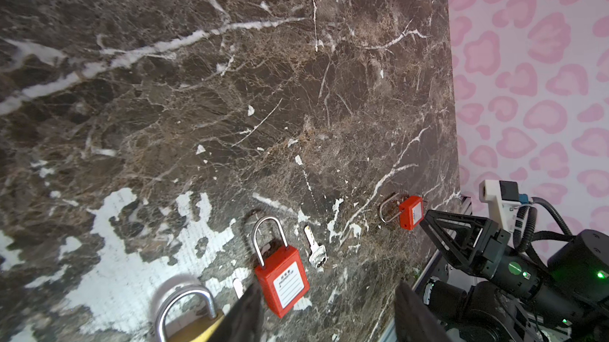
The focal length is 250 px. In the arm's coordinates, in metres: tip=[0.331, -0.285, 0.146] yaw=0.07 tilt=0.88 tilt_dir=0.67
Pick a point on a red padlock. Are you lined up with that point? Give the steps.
Red padlock: pixel (411, 213)
Where the gripper would land if lowered straight down: (197, 225)
Gap right in the image ≈ 0.313 m
Gap up in the image ≈ -0.041 m, ignoring height (the point only appears above the landing spot because of the viewpoint)
Image right, in the arm's axes = (cos(yaw), sin(yaw)) = (cos(0.07), sin(0.07)) = (0.998, 0.070)
Image up, in the arm's axes = (-sin(yaw), cos(yaw)) = (-0.070, 0.998)
Move = gap right * image right + gap up * image up = 0.313 * (0.998, 0.070) + (-0.041) * (-0.070, 0.998) = (0.315, -0.019) m
New position = tip + move = (0.331, -0.285) + (0.315, -0.019) = (0.646, -0.304) m
Distance to move = sqrt(0.315^2 + (-0.019)^2) = 0.316 m
Lined up (within 0.02 m)? 0.316 >= 0.02, so no
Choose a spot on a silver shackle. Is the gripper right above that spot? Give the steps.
Silver shackle: pixel (268, 217)
Where the gripper would land if lowered straight down: (197, 225)
Gap right in the image ≈ 0.056 m
Gap up in the image ≈ -0.003 m
Image right, in the arm's axes = (cos(yaw), sin(yaw)) = (cos(0.07), sin(0.07)) = (0.998, 0.070)
Image up, in the arm's axes = (-sin(yaw), cos(yaw)) = (-0.070, 0.998)
Move = gap right * image right + gap up * image up = 0.056 * (0.998, 0.070) + (-0.003) * (-0.070, 0.998) = (0.056, 0.001) m
New position = tip + move = (0.331, -0.285) + (0.056, 0.001) = (0.387, -0.284) m
Distance to move = sqrt(0.056^2 + 0.001^2) = 0.056 m
Lined up (within 0.02 m)? 0.056 >= 0.02, so no
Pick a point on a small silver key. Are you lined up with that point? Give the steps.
Small silver key: pixel (318, 257)
Where the gripper would land if lowered straight down: (197, 225)
Gap right in the image ≈ 0.125 m
Gap up in the image ≈ -0.059 m
Image right, in the arm's axes = (cos(yaw), sin(yaw)) = (cos(0.07), sin(0.07)) = (0.998, 0.070)
Image up, in the arm's axes = (-sin(yaw), cos(yaw)) = (-0.070, 0.998)
Move = gap right * image right + gap up * image up = 0.125 * (0.998, 0.070) + (-0.059) * (-0.070, 0.998) = (0.129, -0.050) m
New position = tip + move = (0.331, -0.285) + (0.129, -0.050) = (0.460, -0.335) m
Distance to move = sqrt(0.129^2 + (-0.050)^2) = 0.138 m
Lined up (within 0.02 m)? 0.138 >= 0.02, so no
